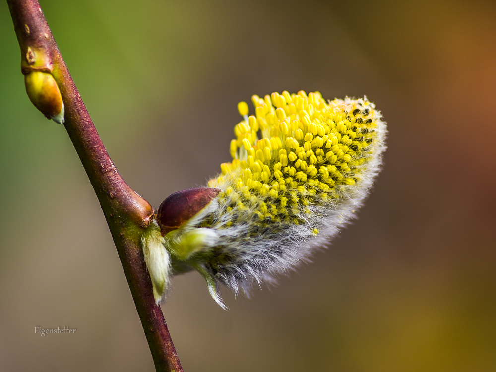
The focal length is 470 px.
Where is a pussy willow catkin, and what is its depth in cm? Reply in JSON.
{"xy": [271, 192], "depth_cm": 5.4}
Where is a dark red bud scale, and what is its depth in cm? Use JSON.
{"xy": [183, 207], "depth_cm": 5.1}
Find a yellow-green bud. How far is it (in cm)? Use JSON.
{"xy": [45, 94], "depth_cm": 4.5}
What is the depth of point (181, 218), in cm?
5.1
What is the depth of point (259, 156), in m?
0.06
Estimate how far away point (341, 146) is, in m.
0.06
